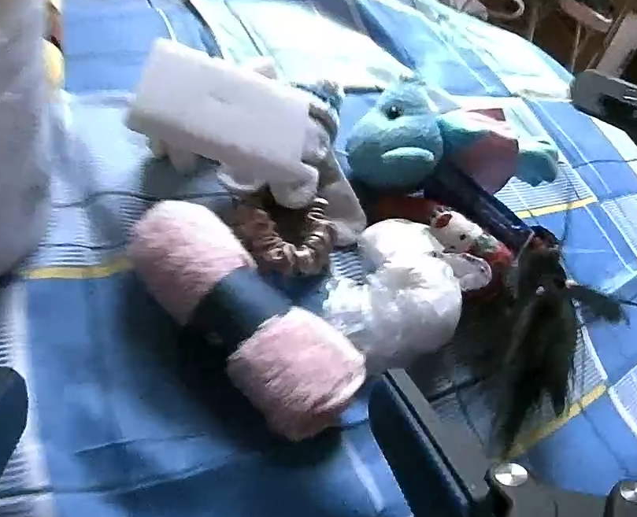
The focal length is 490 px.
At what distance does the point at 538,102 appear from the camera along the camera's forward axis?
0.54 meters

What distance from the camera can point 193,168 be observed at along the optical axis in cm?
29.0

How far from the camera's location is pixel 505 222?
0.28 meters

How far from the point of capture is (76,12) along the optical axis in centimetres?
41.5

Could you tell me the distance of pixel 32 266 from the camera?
216 mm

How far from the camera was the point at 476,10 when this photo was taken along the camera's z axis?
1.05m

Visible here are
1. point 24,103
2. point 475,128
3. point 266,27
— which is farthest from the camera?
point 266,27

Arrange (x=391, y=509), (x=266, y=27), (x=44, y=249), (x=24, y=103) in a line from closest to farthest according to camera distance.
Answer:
(x=24, y=103), (x=391, y=509), (x=44, y=249), (x=266, y=27)

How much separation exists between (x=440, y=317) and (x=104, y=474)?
6.72 inches

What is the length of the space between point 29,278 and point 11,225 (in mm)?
35

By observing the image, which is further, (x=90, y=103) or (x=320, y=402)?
(x=90, y=103)

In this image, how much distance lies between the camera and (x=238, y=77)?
256 millimetres

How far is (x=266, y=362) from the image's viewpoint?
0.19 meters

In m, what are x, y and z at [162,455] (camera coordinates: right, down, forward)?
(-0.063, 0.085, 0.187)

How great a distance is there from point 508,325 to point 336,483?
162 millimetres

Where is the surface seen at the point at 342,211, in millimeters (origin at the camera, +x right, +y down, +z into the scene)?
(15, -28, 290)

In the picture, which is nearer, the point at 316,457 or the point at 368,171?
the point at 316,457

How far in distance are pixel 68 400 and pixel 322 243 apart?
15.8cm

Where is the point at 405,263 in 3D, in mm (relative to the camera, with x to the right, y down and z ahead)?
(45, 3, 250)

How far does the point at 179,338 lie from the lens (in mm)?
222

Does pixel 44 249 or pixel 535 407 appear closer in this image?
pixel 44 249

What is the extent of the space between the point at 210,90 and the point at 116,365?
15.1cm

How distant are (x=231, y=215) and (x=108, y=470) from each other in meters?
0.16
